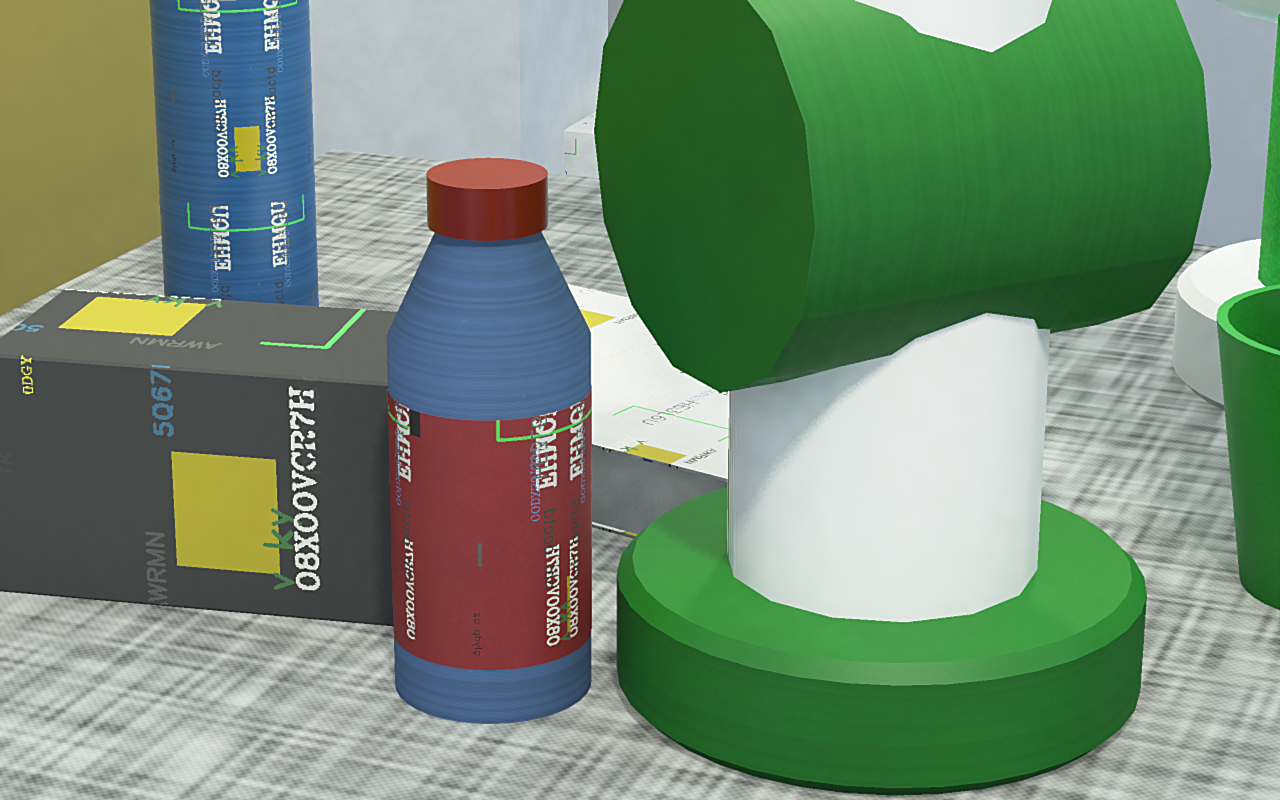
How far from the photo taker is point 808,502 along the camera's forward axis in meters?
0.717

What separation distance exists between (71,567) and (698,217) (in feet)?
0.743

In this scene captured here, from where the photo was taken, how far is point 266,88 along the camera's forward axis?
0.973 metres

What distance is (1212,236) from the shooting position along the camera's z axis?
4247mm

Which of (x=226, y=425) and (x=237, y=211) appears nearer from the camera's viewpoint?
(x=226, y=425)

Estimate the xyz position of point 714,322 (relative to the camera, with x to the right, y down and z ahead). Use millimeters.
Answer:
(18, -18, 699)

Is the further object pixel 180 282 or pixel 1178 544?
pixel 180 282

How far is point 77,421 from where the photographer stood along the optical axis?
2.625 feet

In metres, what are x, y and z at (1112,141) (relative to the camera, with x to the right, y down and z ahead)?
(0.111, -0.061, 0.689)

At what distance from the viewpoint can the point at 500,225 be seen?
713 millimetres

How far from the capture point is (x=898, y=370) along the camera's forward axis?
2.292 feet

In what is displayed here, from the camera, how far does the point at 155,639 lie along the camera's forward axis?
793 millimetres

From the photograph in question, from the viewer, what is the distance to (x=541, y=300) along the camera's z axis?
720mm

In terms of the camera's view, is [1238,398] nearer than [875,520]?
No

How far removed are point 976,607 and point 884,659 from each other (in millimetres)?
38

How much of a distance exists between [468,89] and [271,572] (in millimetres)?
2834

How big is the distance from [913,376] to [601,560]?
0.574 ft
